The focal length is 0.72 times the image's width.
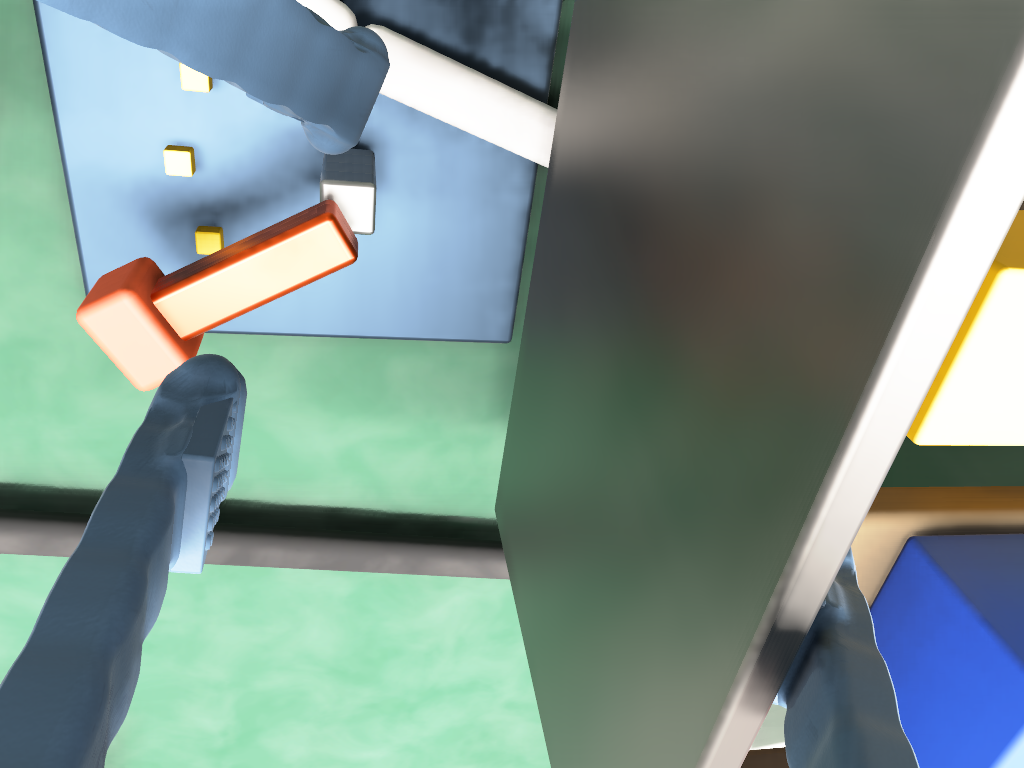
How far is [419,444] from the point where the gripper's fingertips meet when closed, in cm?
23.2

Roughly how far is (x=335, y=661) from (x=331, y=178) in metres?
0.335

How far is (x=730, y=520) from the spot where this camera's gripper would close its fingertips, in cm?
5.7

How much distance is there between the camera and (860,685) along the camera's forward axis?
119mm

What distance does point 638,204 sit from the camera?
0.183m

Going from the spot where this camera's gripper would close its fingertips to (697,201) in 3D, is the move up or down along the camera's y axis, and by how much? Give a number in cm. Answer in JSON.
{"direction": "up", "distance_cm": 6.1}

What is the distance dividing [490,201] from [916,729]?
24.4 centimetres

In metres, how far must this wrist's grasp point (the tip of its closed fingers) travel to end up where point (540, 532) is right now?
0.098

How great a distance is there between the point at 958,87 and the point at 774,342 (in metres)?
0.046

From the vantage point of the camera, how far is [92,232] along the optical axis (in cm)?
30.7

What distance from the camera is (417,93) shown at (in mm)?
279

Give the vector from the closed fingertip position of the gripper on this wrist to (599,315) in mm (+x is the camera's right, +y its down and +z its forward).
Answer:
(26, -43, 34)

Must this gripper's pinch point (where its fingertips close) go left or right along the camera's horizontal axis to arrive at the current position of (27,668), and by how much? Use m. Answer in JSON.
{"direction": "left", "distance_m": 0.053}

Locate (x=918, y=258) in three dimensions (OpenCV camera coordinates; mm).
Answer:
(50, -15, 92)

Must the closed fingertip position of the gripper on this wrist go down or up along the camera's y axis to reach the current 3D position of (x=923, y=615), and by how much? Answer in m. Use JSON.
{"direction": "down", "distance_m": 0.035}

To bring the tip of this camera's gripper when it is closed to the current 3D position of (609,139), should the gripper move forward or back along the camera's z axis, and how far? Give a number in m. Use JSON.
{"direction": "forward", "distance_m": 0.030}

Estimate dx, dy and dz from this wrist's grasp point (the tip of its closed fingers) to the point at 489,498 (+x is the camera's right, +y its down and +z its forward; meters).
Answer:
(-0.011, 0.042, 0.256)

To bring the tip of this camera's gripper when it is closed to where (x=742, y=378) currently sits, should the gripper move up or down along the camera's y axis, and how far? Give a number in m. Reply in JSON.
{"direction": "up", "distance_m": 0.025}

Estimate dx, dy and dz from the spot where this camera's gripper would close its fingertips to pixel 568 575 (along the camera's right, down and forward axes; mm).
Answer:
(19, 36, 58)

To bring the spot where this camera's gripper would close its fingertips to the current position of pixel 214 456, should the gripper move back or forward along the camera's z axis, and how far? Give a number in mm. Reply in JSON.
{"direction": "back", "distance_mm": 43}
